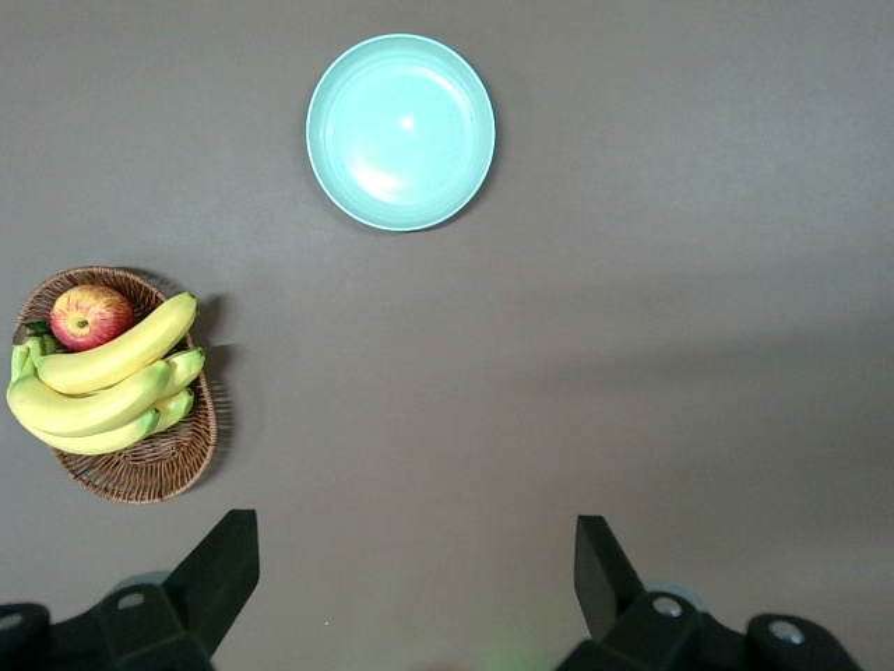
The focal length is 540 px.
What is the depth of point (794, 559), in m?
0.663
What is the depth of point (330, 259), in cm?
61.2
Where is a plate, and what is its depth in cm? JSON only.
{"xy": [401, 129], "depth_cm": 58.3}
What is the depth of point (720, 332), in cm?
62.0
